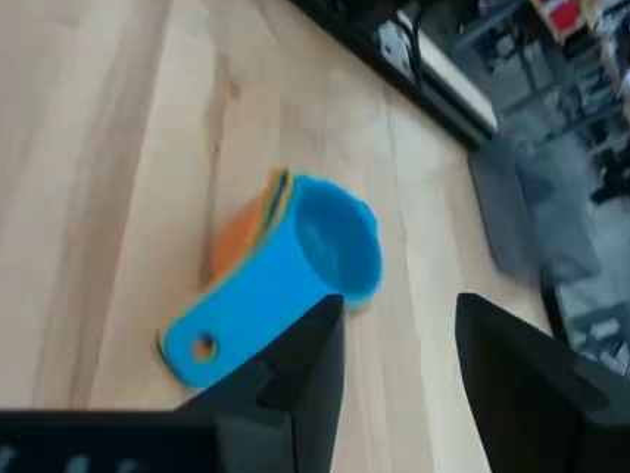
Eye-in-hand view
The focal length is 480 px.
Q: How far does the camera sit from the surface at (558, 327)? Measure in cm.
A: 57.6
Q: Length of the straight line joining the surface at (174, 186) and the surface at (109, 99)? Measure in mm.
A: 56
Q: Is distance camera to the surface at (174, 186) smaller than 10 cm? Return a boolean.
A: false
